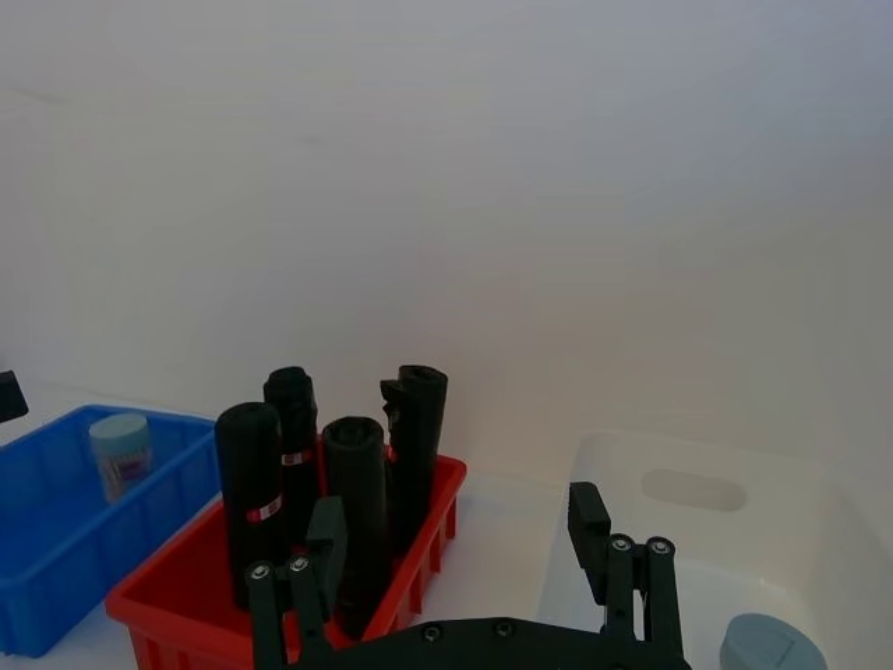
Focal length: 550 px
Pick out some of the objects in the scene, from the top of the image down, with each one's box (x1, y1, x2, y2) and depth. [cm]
- black cylindrical tube: [381, 366, 448, 553], 44.5 cm
- black cylindrical tube: [264, 367, 320, 544], 45.1 cm
- black cylindrical tube: [215, 402, 290, 609], 37.4 cm
- blue plastic bin: [0, 406, 219, 657], 39.9 cm
- jar with blue lid: [89, 413, 152, 504], 51.7 cm
- black cylindrical tube: [322, 417, 391, 639], 35.3 cm
- white plastic bin: [539, 433, 893, 670], 45.6 cm
- red plastic basket: [106, 456, 466, 670], 39.6 cm

